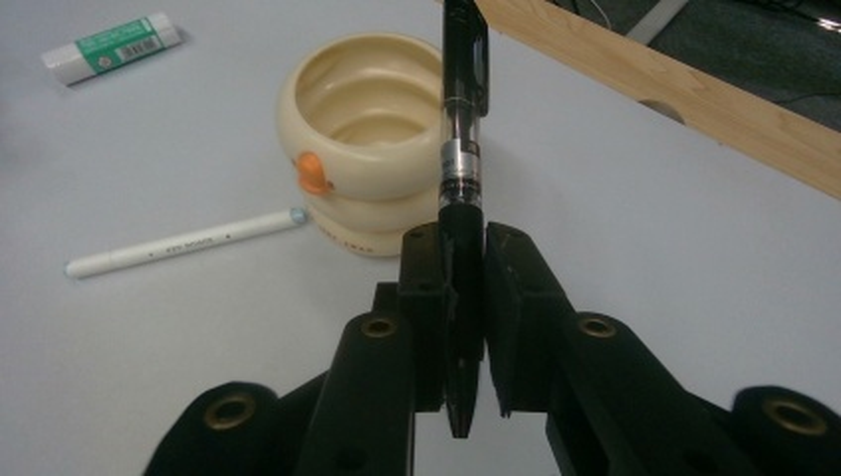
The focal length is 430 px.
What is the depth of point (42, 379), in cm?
23.8
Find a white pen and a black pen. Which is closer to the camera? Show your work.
White pen: pixel (135, 254), depth ≈ 26.4 cm
Black pen: pixel (459, 217), depth ≈ 10.3 cm
Comparison: 10.3 < 26.4
Closer: black pen
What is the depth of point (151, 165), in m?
0.309
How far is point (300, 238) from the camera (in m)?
0.283
